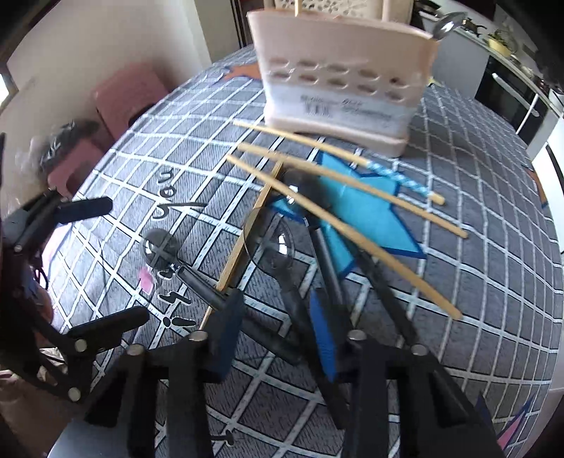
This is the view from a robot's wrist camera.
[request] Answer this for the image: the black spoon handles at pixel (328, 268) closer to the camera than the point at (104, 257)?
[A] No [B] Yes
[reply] B
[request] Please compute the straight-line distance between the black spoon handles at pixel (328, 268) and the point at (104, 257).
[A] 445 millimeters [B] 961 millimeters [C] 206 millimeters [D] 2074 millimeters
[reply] C
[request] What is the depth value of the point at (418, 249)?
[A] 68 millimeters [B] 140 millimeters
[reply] B
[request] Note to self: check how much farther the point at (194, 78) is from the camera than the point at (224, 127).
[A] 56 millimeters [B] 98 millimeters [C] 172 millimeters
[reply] B
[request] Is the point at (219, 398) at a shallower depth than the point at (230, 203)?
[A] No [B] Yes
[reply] B
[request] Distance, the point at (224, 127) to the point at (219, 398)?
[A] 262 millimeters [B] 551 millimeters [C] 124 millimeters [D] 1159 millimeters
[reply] A
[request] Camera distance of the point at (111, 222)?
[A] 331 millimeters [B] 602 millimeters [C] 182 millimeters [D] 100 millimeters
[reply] C
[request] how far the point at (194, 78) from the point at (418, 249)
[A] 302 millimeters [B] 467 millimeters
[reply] B
